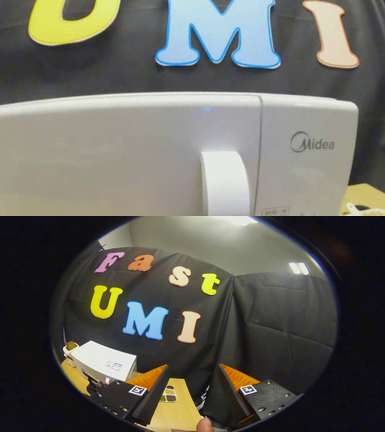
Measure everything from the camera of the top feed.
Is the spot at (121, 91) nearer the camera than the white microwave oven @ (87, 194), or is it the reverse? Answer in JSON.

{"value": "white microwave oven @ (87, 194)"}

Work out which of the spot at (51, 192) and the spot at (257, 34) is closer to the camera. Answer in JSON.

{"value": "spot at (51, 192)"}

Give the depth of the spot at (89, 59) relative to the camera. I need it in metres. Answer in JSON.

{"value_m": 0.581}

